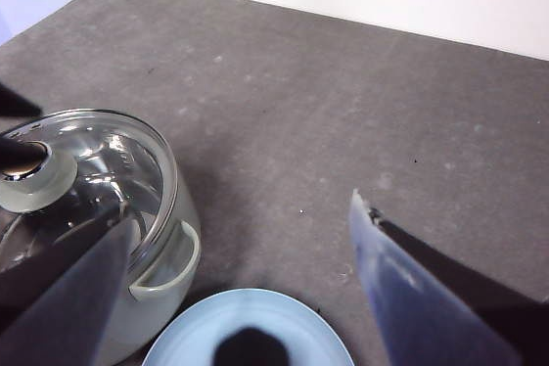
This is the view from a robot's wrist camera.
* **Image up/down needed from the gripper's centerline for the plate near 314,327:** down
* **lateral move to align with the plate near 314,327:** right by 0.068 m
* **the lid near 110,161 side-to-side offset from the jaws:** left by 0.151 m
* **the plate near 314,327 depth along approach from the fingertips:** 0.209 m
